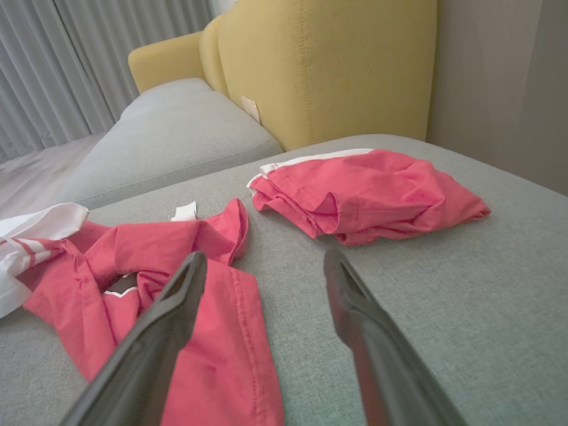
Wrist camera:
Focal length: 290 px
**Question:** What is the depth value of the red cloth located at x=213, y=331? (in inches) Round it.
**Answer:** Roughly 7 inches

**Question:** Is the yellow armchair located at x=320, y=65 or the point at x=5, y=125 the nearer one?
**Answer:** The yellow armchair located at x=320, y=65

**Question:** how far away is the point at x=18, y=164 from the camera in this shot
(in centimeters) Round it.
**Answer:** Roughly 273 centimeters

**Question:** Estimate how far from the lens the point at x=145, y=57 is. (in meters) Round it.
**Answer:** Roughly 2.49 meters

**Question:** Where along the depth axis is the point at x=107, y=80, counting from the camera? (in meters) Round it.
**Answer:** Roughly 3.15 meters

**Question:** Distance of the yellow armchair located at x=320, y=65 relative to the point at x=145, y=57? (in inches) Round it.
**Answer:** Roughly 99 inches

